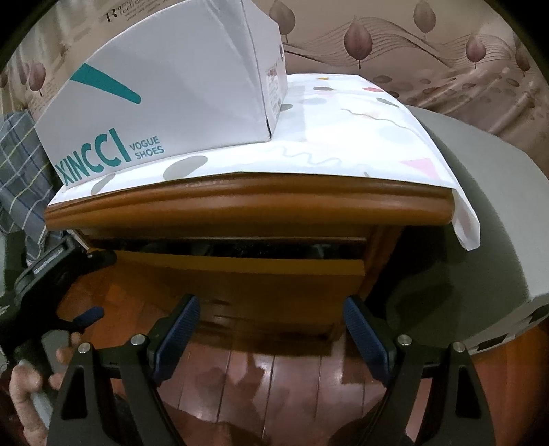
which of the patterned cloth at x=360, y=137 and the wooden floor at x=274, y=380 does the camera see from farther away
The wooden floor.
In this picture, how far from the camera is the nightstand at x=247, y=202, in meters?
Roughly 0.11 m.
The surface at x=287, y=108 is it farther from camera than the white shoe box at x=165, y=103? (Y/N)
Y.
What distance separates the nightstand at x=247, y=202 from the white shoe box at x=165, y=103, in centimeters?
Roughly 9 cm.
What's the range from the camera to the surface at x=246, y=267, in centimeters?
Roughly 18 cm.
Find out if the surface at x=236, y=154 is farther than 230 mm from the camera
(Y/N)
N.
